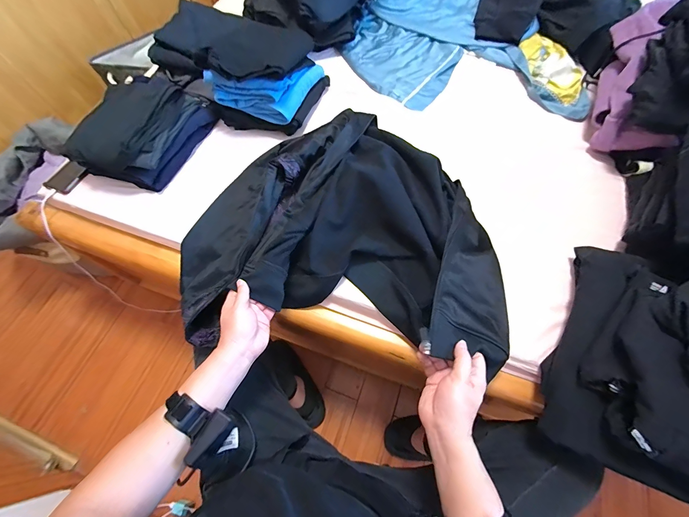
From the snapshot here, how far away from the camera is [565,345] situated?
48.4 cm

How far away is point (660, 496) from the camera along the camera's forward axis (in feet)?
2.770

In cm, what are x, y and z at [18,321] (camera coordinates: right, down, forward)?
(-125.7, 24.4, 114.8)

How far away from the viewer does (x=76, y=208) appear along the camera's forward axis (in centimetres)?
74.9

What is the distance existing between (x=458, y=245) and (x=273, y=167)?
0.405 m

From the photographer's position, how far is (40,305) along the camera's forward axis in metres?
1.156

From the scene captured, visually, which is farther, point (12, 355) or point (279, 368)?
point (12, 355)

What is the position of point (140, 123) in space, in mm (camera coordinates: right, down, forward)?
(-440, -292, 643)

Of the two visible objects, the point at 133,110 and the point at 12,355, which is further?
the point at 12,355

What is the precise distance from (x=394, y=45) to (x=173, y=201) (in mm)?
816

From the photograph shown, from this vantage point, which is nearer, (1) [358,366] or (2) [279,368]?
(2) [279,368]

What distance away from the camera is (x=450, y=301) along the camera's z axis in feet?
1.611

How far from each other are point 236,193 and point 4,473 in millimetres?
999

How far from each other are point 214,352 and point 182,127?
561mm

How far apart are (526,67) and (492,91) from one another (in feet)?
0.389

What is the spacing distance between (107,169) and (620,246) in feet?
3.539

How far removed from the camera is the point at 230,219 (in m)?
0.659

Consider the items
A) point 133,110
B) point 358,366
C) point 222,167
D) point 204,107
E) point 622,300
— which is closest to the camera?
point 622,300

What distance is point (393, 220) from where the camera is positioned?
1.912 feet

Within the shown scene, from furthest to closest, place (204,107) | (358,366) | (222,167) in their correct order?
1. (358,366)
2. (222,167)
3. (204,107)

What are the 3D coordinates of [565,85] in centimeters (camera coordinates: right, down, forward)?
(58.2, -45.6, 78.4)

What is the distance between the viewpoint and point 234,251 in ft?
2.043

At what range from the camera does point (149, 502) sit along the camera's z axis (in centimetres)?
36.1
